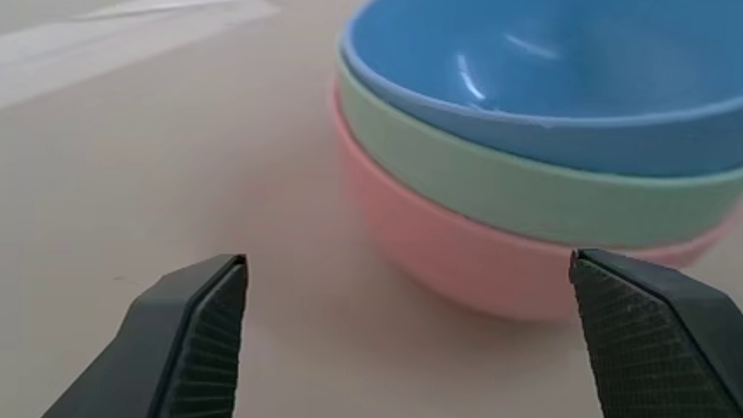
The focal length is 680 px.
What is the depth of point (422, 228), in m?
0.19
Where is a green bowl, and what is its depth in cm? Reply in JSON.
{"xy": [524, 196], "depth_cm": 16.9}
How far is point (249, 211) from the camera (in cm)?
25.2
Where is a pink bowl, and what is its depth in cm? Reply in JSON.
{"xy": [500, 273], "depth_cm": 18.5}
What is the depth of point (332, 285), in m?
0.23
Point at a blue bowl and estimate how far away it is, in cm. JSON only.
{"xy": [534, 47], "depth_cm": 26.8}
